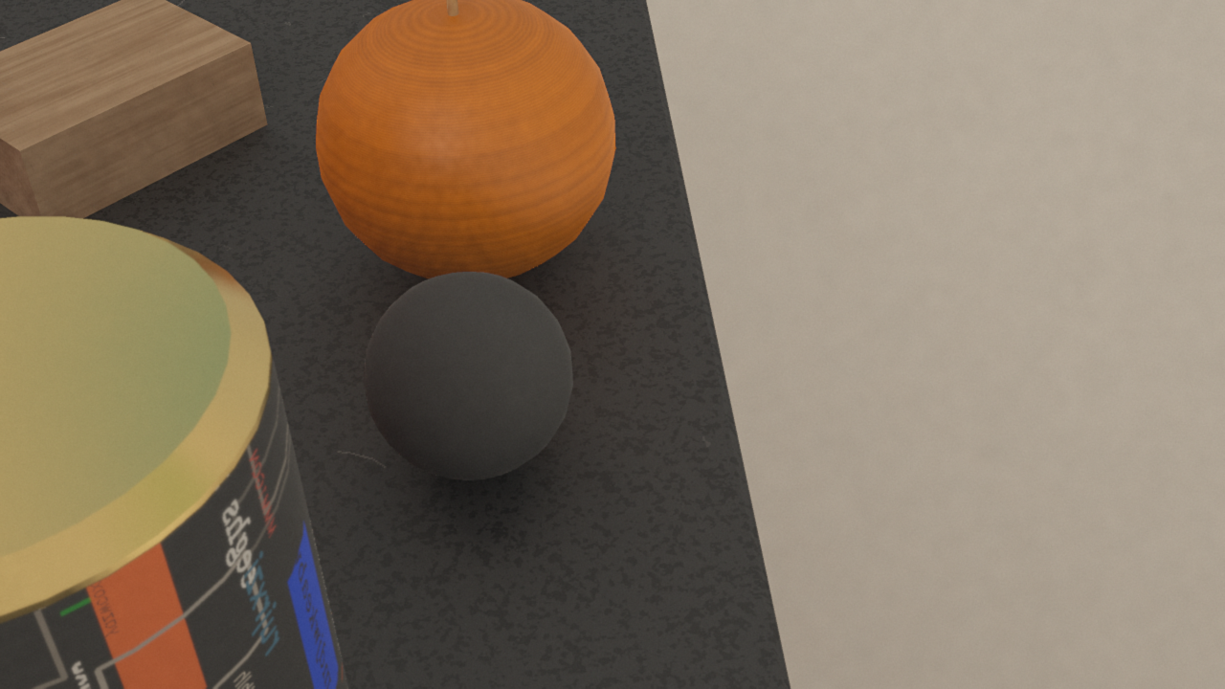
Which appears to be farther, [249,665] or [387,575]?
[387,575]

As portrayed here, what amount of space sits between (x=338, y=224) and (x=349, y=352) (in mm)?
53

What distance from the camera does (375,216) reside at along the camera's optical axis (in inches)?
13.41

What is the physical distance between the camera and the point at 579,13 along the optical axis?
0.479 meters

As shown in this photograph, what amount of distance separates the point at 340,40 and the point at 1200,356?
3.648 ft

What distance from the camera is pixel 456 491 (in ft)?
1.041

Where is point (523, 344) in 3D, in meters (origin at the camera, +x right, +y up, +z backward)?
(-0.017, 0.000, -0.296)

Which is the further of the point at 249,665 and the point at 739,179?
the point at 739,179

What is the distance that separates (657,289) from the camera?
0.368 meters

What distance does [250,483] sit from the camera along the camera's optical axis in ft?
0.583

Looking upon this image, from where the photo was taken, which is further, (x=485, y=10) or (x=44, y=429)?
(x=485, y=10)

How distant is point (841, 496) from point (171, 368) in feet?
3.673

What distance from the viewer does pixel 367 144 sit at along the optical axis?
33.4cm

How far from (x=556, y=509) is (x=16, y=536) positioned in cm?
16.2

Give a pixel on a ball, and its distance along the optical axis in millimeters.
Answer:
[468, 375], 291 millimeters

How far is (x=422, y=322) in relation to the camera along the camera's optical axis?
29.6 cm

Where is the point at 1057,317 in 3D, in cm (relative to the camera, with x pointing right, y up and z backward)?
(42.1, 2.6, -143.7)

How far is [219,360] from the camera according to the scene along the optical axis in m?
0.180
